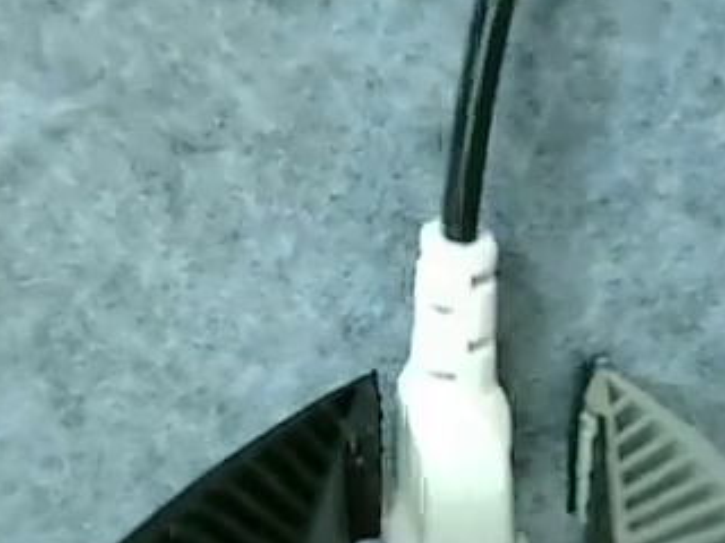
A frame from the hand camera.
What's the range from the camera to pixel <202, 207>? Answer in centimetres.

11.8 cm

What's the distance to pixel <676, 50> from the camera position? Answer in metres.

0.103 m

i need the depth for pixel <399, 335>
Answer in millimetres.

120 mm

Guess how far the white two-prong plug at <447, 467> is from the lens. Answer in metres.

0.110 m

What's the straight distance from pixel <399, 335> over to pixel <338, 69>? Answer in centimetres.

3.2 cm

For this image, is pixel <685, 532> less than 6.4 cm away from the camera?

No

